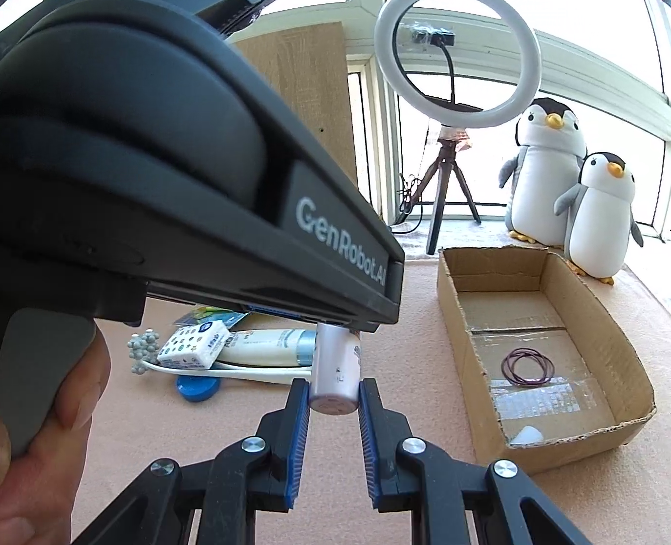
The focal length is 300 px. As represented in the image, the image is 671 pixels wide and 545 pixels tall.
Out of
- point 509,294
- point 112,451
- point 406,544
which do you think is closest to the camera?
point 406,544

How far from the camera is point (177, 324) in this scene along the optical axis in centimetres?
35.3

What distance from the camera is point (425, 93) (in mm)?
411

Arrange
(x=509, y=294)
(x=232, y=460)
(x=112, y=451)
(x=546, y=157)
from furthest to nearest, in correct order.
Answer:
(x=546, y=157) → (x=509, y=294) → (x=112, y=451) → (x=232, y=460)

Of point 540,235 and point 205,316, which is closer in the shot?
point 205,316

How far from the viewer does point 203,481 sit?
0.058 m

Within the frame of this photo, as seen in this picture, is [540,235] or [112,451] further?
[540,235]

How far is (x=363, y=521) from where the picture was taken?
148 mm

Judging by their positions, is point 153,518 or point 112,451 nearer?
point 153,518

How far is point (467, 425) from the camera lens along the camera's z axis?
202 mm

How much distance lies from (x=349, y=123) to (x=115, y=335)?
18.71 inches

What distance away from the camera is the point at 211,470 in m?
0.059

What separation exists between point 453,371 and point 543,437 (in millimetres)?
108

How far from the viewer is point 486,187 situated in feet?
1.802

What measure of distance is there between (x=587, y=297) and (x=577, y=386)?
0.315ft

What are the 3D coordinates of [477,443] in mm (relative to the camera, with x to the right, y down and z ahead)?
(105, 121, 176)

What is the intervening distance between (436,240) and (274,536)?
1.427ft

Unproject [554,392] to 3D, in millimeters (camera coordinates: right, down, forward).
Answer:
(203, 102, 205)

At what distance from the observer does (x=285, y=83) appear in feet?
1.315

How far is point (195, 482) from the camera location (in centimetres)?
5.7

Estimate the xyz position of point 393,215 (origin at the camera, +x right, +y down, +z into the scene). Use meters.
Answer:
(0.110, -0.110, 0.560)

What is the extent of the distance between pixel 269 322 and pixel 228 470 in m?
0.293

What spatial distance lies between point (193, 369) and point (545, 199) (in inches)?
22.31
